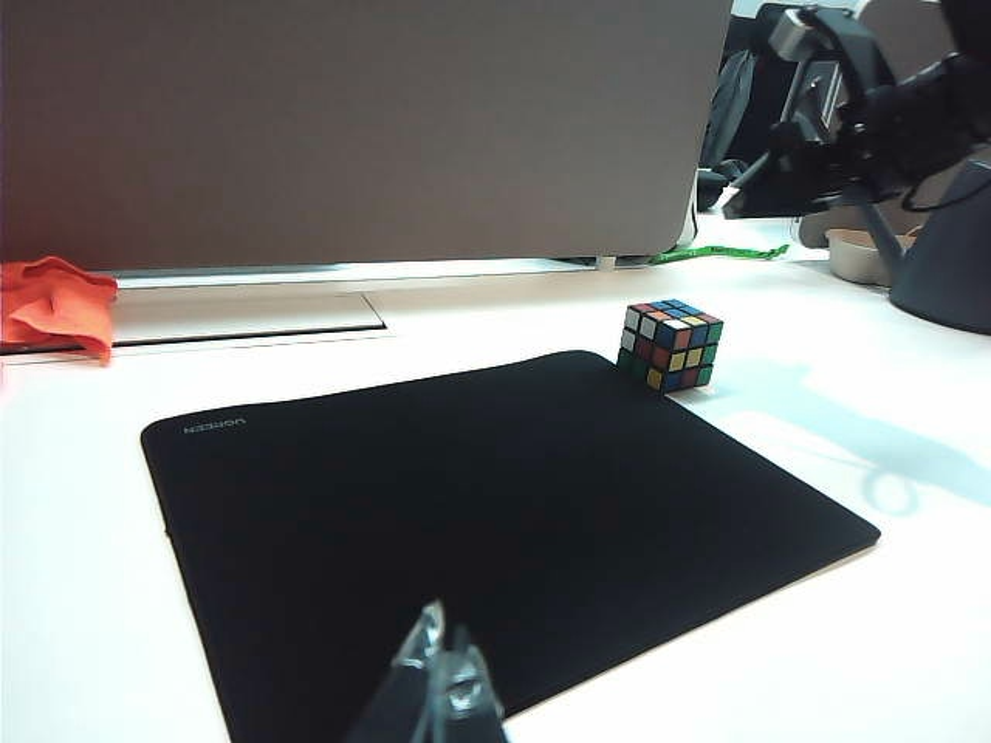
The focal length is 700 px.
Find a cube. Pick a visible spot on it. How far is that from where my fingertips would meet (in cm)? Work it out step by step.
Where the fingertips would meet: pixel (440, 654), depth ≈ 9.5 cm
Cube: pixel (669, 341), depth ≈ 54.6 cm
Forward = object depth - fingertip depth = 54.6 - 9.5 = 45.1 cm
Right of the fingertips ≈ 13.4 cm
Down from the fingertips ≈ -6.3 cm
Distance = √(forward² + right² + down²) = √(45.1² + 13.4² + (-6.3)²) = 47.5 cm
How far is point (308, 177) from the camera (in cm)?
67.3
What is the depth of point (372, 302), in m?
0.689
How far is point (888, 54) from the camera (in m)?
0.890
